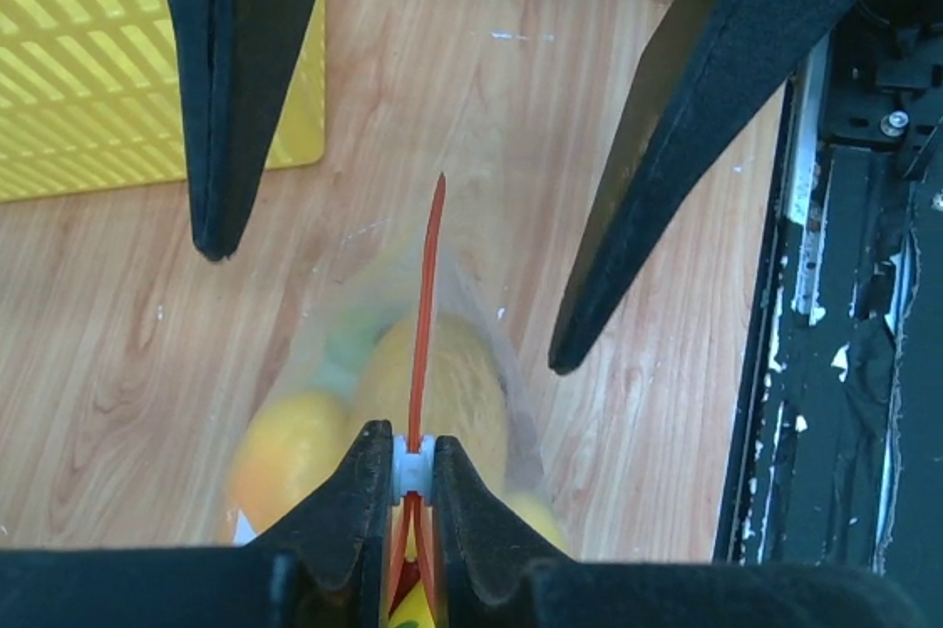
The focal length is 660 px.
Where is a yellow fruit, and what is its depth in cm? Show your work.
Location: (293, 446)
Endpoints: (231, 506), (339, 398)
Apparent span = sqrt((339 - 231)**2 + (506 - 398)**2) = 153 px
True span ~ 5.4 cm
Distance from the camera = focal length * true span / apparent span = 660 * 5.4 / 153 = 23.3 cm
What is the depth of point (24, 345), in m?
0.432
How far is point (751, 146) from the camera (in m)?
0.388
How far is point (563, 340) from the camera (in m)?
0.123
